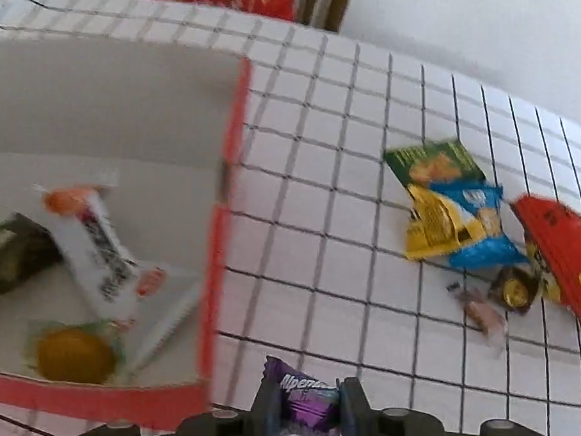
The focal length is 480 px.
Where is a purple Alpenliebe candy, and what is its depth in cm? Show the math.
Location: (308, 399)
Endpoints: (290, 432), (315, 379)
Span in pixels = sqrt((315 - 290)**2 + (432 - 379)**2) = 59 px
True span ~ 1.8 cm
Depth = focal length * true span / span in pixels = 480 * 1.8 / 59 = 14.6 cm
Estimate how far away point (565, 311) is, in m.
0.363
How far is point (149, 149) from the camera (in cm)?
33.4
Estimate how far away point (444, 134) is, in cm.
44.1
